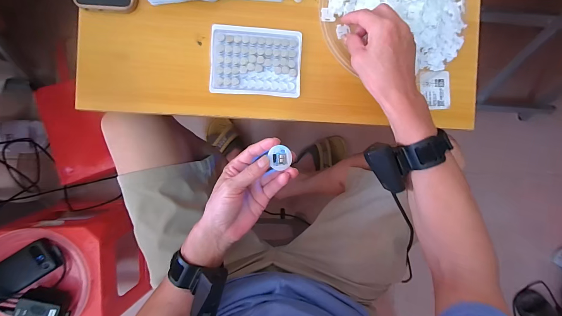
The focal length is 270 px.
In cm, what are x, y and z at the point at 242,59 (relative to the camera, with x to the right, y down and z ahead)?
(-5.6, -14.3, 39.1)

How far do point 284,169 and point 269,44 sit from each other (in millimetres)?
185

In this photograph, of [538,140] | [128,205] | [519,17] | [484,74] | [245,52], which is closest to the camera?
[245,52]

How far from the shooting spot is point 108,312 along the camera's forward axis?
585mm

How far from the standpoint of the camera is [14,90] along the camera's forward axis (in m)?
0.723

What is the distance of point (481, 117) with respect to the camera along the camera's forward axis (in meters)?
0.985

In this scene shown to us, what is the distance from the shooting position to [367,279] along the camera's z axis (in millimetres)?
439

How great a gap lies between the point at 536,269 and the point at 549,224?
16.3cm

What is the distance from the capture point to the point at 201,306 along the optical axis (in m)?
0.326

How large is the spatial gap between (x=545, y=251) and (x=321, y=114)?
1.042 m

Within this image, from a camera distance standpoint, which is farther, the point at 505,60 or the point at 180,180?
the point at 505,60

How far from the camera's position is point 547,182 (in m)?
0.929

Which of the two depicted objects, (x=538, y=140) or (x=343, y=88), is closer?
(x=343, y=88)

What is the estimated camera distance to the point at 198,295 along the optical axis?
1.088 feet

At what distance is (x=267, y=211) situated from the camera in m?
0.828

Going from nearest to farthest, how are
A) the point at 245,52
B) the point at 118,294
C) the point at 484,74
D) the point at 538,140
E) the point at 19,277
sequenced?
the point at 245,52, the point at 19,277, the point at 118,294, the point at 484,74, the point at 538,140

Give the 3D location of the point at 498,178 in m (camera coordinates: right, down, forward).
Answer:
(0.804, 0.075, 0.996)

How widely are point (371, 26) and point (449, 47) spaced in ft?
0.527

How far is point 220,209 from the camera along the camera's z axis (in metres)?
0.341

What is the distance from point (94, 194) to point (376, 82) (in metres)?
0.914

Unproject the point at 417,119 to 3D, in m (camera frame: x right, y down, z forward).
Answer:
(0.168, -0.048, 0.332)

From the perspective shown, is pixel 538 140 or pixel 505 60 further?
pixel 538 140

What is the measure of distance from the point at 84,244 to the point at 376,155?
59.9 cm
